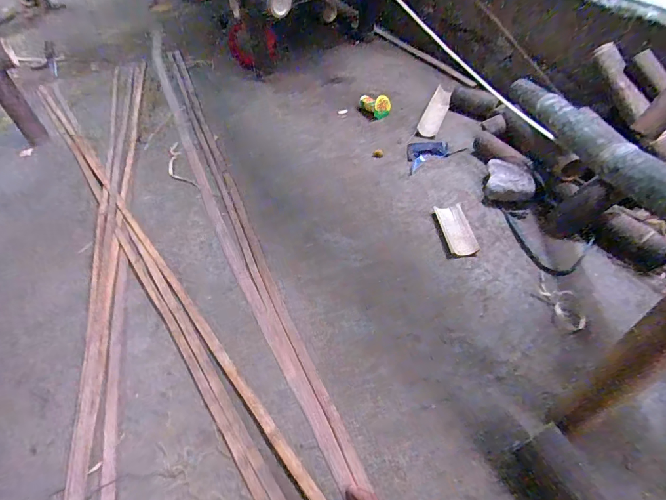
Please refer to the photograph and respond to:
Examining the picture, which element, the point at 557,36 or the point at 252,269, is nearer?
the point at 252,269

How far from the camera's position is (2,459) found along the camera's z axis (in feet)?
2.193

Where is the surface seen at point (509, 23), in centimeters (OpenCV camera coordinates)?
(58.7, -75.2, 127.2)

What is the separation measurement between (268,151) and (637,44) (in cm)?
103.4

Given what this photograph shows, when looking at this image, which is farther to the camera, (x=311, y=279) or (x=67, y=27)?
(x=67, y=27)

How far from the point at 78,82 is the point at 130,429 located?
5.088ft

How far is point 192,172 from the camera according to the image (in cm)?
117.1

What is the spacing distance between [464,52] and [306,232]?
999 mm

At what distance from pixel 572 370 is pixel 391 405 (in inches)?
14.22

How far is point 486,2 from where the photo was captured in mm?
1314

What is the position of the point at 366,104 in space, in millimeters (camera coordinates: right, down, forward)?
(114, -503, 1321)

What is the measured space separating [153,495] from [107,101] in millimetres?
1425

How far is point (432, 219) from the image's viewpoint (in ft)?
3.285

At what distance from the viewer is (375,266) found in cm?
92.5

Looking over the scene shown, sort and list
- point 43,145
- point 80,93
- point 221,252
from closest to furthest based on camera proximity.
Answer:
1. point 221,252
2. point 43,145
3. point 80,93

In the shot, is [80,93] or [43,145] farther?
[80,93]

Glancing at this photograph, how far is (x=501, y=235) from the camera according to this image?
3.160ft

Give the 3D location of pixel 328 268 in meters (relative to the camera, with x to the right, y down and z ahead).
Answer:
(-0.012, 0.043, 0.923)

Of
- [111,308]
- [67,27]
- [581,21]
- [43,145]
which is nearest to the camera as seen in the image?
[111,308]

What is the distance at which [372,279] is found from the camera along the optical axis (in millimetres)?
901

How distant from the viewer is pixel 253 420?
0.671 metres

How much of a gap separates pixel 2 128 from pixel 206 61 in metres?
0.791

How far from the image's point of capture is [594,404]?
696 mm
